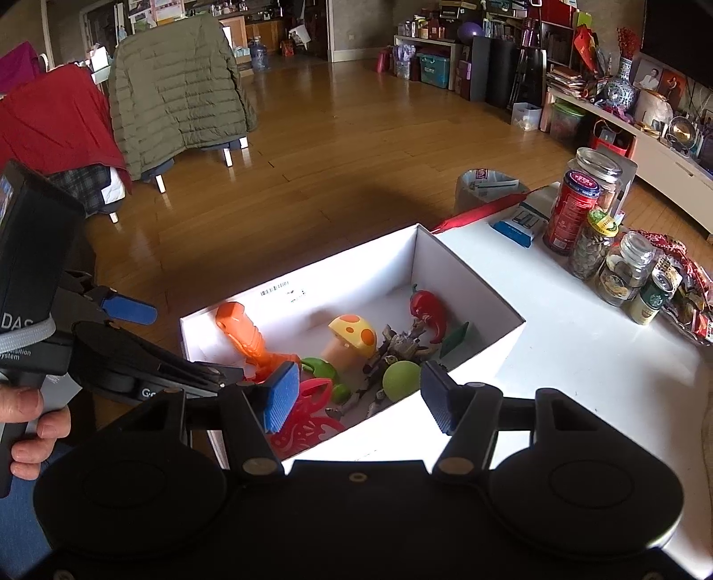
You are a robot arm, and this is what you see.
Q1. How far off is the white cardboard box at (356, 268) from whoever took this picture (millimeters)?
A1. Roughly 430 mm from the viewpoint.

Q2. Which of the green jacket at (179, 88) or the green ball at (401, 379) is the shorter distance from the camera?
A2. The green ball is closer to the camera.

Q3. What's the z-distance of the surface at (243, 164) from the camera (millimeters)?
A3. Its depth is about 1503 mm.

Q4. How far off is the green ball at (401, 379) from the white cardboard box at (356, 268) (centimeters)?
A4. ~15.5 cm

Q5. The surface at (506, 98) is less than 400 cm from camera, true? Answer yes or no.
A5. yes

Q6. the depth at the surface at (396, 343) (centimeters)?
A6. Looks like 41.7 cm.

